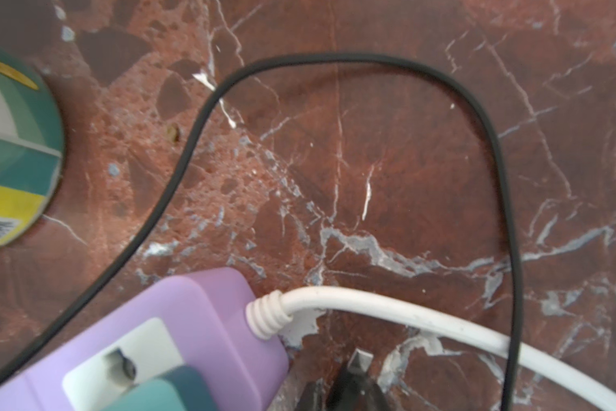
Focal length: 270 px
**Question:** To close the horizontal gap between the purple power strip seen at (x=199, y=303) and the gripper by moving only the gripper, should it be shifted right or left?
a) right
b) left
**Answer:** b

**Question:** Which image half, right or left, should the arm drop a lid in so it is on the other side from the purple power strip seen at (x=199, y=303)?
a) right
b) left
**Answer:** a

